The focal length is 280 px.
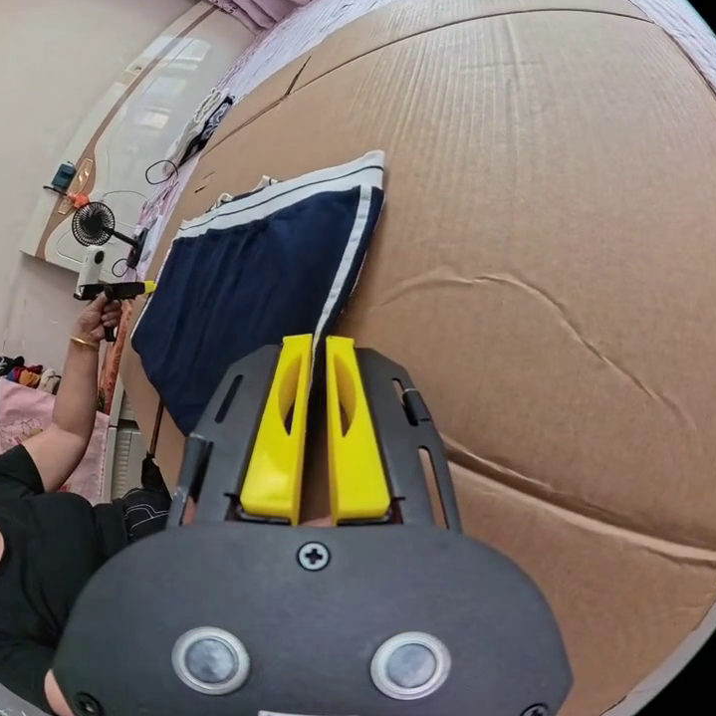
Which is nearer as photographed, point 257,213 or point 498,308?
point 498,308

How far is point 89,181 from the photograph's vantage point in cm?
97.9

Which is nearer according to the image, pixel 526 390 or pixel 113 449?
pixel 526 390

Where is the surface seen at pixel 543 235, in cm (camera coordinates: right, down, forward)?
(14.5, -8.8, 17.7)

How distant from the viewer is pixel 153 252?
0.94m

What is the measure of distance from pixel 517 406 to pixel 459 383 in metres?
0.04

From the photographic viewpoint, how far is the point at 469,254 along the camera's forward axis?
211 millimetres

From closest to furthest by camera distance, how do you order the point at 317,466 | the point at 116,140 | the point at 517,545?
the point at 517,545, the point at 317,466, the point at 116,140

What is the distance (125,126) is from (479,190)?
2.32 metres

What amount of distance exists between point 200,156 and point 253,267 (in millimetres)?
1105

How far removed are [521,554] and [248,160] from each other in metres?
0.80

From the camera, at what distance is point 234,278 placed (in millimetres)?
364

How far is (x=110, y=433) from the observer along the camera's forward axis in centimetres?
111.0

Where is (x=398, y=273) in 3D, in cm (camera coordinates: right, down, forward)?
(3.8, -7.6, 24.6)

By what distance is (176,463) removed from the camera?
44.5 centimetres

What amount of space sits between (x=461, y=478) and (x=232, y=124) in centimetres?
123.1

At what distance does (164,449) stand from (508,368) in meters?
0.63

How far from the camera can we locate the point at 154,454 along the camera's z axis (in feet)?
1.73

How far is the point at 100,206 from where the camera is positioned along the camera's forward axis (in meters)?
0.89

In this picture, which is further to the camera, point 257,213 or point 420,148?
point 257,213

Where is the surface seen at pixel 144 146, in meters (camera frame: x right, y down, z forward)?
(-1.394, -1.427, 1.169)

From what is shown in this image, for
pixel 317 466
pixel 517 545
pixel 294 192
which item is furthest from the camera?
pixel 294 192

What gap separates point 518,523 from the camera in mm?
156
